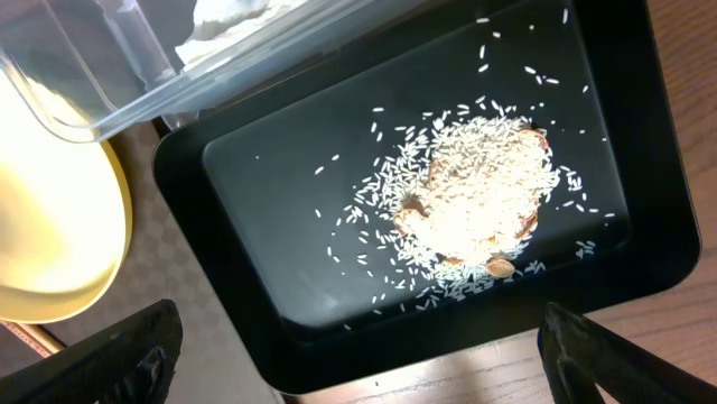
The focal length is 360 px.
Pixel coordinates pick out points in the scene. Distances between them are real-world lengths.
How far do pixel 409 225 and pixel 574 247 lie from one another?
110 millimetres

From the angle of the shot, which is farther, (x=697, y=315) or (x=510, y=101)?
(x=697, y=315)

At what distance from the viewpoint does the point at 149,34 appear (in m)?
0.230

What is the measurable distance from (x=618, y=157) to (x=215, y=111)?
24.7cm

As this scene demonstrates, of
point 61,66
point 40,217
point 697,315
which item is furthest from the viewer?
point 40,217

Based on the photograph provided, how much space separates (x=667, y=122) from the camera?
0.189 m

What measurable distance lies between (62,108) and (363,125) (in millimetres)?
152

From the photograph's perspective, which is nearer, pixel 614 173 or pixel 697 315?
pixel 614 173

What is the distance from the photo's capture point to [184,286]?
10.83 inches

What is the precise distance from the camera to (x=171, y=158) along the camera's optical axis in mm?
221

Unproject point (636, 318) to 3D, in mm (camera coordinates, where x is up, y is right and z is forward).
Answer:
(-82, 196, 251)

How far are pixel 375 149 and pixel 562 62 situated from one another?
122mm

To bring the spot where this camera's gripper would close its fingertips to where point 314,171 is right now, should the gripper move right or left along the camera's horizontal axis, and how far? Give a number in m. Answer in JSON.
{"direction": "left", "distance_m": 0.027}

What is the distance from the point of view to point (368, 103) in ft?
0.751

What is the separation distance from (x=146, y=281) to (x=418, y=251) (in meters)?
0.207

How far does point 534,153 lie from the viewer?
0.736 feet

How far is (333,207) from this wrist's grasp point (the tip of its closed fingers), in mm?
157

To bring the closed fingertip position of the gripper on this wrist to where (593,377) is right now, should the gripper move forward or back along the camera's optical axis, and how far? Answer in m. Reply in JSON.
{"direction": "back", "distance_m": 0.020}

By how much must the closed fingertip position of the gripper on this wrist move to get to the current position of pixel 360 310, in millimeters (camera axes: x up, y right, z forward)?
(-46, 4, 172)

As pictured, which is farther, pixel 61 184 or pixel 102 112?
pixel 61 184

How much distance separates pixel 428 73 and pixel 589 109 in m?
0.100

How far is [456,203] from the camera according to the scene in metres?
0.234

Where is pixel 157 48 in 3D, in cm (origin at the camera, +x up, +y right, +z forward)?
(9.7, -12.7, 23.1)

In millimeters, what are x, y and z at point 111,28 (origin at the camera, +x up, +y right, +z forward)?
(108, -154, 227)

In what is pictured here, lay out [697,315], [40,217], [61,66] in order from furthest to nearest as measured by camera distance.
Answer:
[40,217] → [697,315] → [61,66]

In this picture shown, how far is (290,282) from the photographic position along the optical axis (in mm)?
267

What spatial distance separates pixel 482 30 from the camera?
0.699 feet
